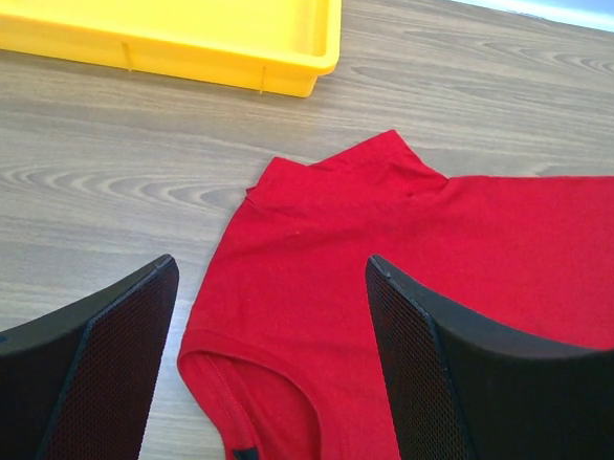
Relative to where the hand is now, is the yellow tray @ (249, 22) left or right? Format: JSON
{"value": "left"}
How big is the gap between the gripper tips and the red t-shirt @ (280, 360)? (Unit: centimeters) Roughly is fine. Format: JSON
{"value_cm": 18}
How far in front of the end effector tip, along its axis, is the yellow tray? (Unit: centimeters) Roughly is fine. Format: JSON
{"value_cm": 36}
